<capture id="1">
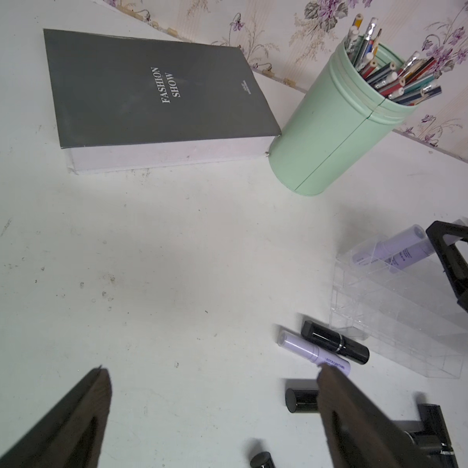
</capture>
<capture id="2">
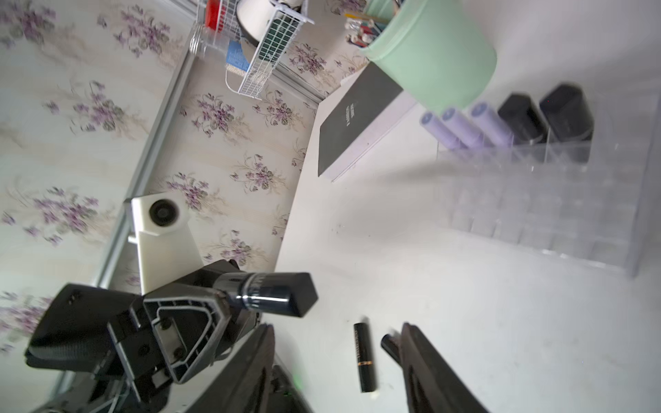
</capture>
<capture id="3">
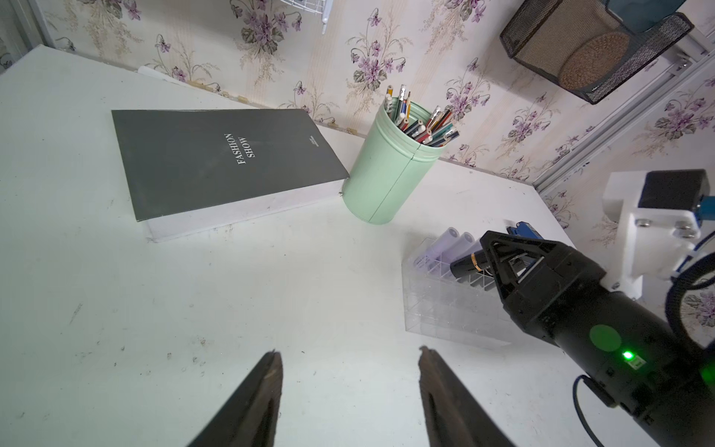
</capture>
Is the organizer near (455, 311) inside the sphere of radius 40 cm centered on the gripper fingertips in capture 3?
yes
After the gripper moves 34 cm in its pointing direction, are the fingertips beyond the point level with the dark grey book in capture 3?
yes
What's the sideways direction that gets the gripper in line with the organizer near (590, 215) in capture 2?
right
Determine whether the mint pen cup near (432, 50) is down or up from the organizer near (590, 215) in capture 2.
up
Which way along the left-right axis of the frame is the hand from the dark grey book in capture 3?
right
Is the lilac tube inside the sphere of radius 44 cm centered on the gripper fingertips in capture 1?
yes
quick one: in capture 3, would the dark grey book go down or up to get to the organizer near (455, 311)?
down
